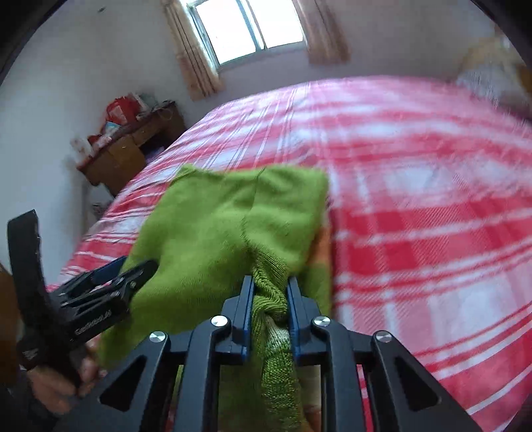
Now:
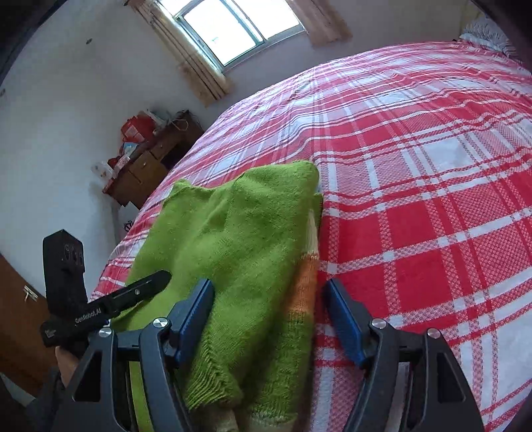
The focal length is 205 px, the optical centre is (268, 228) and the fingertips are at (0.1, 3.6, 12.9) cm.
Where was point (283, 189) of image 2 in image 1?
[303, 190]
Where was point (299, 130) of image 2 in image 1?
[301, 141]
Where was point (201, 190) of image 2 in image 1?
[213, 176]
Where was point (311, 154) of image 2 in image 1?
[313, 165]
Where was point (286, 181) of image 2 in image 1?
[305, 184]
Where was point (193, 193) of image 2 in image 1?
[203, 177]
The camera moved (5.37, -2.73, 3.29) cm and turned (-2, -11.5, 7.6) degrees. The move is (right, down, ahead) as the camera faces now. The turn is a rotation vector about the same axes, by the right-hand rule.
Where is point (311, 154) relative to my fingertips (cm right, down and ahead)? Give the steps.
Same point in image 1: (313, 165)
Lens distortion: small
With the camera's turn undone = (313, 165) rotated by (2, 11.5, -7.6) degrees = (349, 144)
Disparity in x = 349 - 311 = 38 px
Pixels from centre = 349 - 268 = 81 px
Depth = (focal length × move right - pixels from centre × move ahead) / disparity = (205 × 5.37 - 81 × 3.29) / 38 = (1100.85 - 266.49) / 38 = 834.36 / 38 = 22.0 cm
Right of the camera ≈ 4.9 cm
Down from the camera ≈ -8.4 cm
From the fingertips = (right, down, depth) - fingertips = (4.9, -8.4, 22.0) - (0.1, 3.6, 12.9) = (4.8, -12.0, 9.1) cm
If I closed now, would that point be between the fingertips? no
